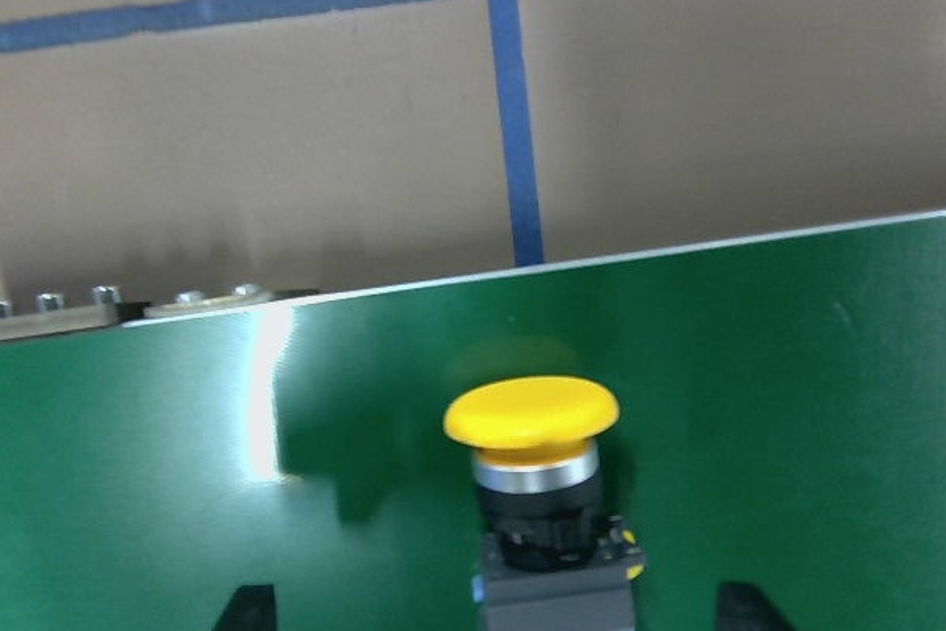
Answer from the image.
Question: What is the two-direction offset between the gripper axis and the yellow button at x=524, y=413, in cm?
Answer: right by 0.6 cm / up by 3.8 cm

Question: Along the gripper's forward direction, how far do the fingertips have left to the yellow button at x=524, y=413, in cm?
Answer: about 1.7 cm

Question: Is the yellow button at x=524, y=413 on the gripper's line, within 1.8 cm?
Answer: no

